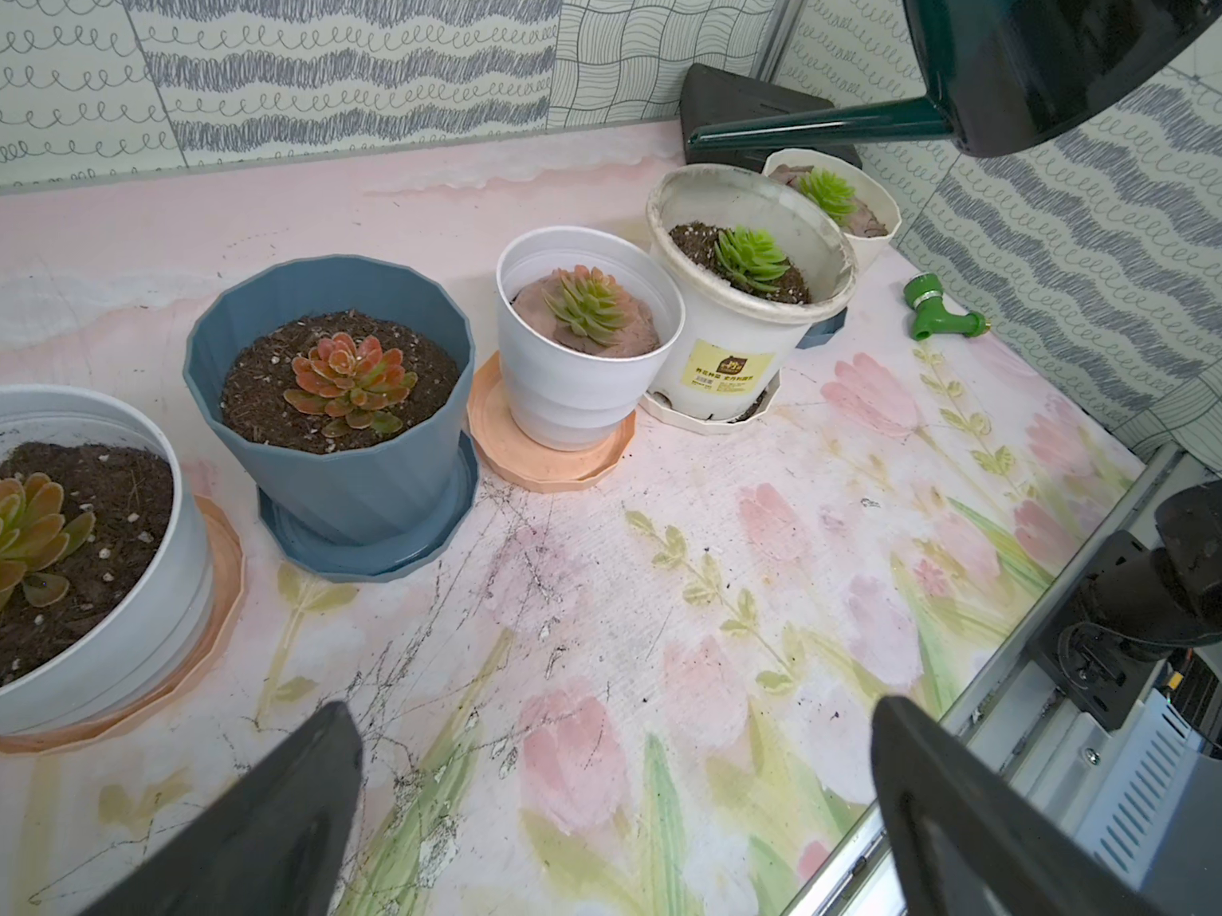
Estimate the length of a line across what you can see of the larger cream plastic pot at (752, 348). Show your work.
True size ≈ 18.0 cm
Edges: (750, 172), (757, 398)
Size in the image = sqrt((757 - 750)^2 + (398 - 172)^2) = 226 px
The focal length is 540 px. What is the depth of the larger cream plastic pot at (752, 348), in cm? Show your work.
Depth = focal length * true size / size in the image = 540 * 18.0 / 226 = 43.0 cm
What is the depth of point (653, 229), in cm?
37.7
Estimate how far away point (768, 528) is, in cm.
43.1
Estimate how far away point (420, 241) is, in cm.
53.1
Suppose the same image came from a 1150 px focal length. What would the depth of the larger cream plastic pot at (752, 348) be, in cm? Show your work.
Depth = focal length * true size / size in the image = 1150 * 18.0 / 226 = 91.6 cm
